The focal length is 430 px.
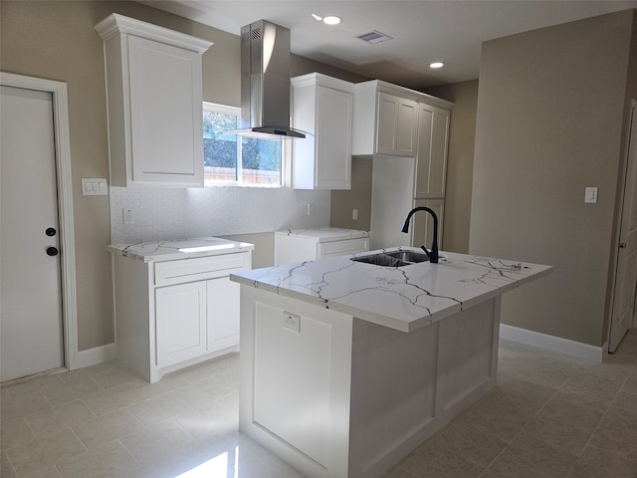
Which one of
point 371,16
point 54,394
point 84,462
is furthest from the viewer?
point 371,16

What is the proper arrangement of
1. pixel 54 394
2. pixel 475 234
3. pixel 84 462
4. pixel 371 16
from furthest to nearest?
pixel 475 234 > pixel 371 16 > pixel 54 394 > pixel 84 462

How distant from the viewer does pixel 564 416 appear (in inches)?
102

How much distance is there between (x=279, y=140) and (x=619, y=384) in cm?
347

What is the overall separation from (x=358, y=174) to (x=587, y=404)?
130 inches

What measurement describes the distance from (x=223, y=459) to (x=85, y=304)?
1751 millimetres

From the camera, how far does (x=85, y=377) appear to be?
3012 mm

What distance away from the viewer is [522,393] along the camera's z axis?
113 inches

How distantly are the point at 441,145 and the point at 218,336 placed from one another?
3.63 m

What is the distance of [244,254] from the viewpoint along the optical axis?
3.41 meters

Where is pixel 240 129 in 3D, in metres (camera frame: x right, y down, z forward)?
(-0.65, -0.90, 3.56)

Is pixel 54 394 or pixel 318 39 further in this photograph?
pixel 318 39

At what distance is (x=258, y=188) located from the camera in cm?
413

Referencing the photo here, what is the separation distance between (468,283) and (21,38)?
309 cm

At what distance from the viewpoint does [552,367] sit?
3312mm

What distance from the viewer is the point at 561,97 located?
3.52m

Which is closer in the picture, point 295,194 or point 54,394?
point 54,394

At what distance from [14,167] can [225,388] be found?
6.59 ft

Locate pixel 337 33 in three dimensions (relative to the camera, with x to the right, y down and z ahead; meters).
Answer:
(0.17, -1.81, 3.78)

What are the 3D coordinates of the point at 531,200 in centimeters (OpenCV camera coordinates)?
(185, -33, 373)

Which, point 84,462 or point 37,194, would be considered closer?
point 84,462

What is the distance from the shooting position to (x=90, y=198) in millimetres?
3109

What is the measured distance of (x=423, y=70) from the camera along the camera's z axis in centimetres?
492
